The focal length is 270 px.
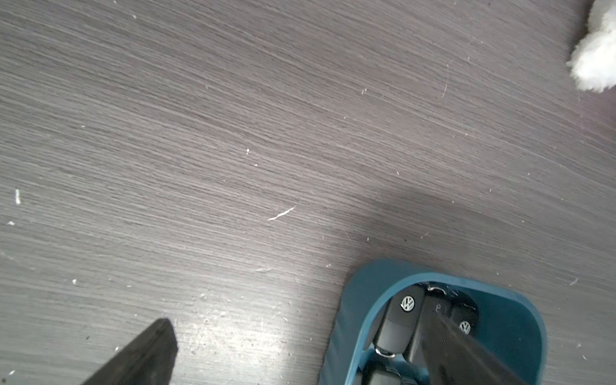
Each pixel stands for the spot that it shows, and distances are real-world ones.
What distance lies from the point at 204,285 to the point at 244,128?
0.124 m

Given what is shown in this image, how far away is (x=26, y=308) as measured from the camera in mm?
184

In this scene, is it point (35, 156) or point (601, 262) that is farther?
point (601, 262)

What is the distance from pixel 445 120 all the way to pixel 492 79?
66 mm

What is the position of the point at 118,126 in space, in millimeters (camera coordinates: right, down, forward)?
(-141, -46, 189)

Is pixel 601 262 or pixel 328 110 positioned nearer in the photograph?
pixel 328 110

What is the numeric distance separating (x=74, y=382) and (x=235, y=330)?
12.1 cm

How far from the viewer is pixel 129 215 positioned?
7.70 inches

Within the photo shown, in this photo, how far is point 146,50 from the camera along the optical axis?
189mm

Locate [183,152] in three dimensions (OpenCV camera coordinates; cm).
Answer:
(-9.7, -3.0, 20.2)

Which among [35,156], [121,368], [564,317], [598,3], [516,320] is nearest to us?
[121,368]

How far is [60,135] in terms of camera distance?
0.590ft

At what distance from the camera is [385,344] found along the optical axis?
0.234 meters

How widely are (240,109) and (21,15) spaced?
0.156 metres

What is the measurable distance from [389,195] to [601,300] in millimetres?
301

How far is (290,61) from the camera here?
0.713ft

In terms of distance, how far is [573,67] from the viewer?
28.9 cm

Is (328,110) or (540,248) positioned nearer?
(328,110)

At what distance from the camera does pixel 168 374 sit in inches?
3.73

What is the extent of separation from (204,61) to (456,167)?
246mm

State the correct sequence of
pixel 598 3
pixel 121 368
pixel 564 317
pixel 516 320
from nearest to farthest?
pixel 121 368, pixel 516 320, pixel 598 3, pixel 564 317

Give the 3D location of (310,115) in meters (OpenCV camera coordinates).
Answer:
(0.002, -0.062, 0.225)

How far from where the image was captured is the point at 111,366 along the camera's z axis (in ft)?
0.227
